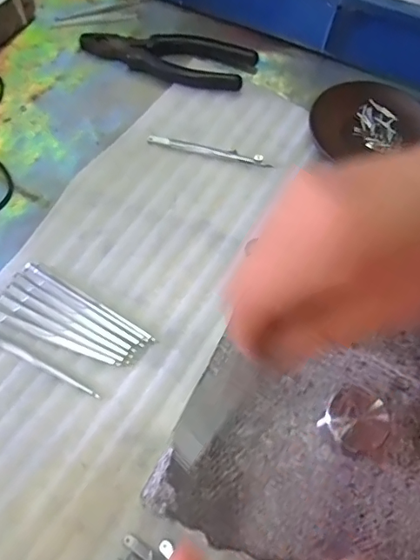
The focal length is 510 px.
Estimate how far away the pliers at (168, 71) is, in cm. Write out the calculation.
Edges: (81, 34), (254, 70)
Real span across the line of sight ≈ 16.5 cm
Span in pixels = sqrt((254 - 81)^2 + (70 - 34)^2) = 177 px
Distance = focal length * real span / span in pixels = 510 * 16.5 / 177 = 47.5 cm
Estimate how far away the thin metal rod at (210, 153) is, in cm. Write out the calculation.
Edges: (147, 142), (269, 164)
Real span across the line of sight ≈ 10.6 cm
Span in pixels = sqrt((269 - 147)^2 + (164 - 142)^2) = 124 px
Distance = focal length * real span / span in pixels = 510 * 10.6 / 124 = 43.6 cm
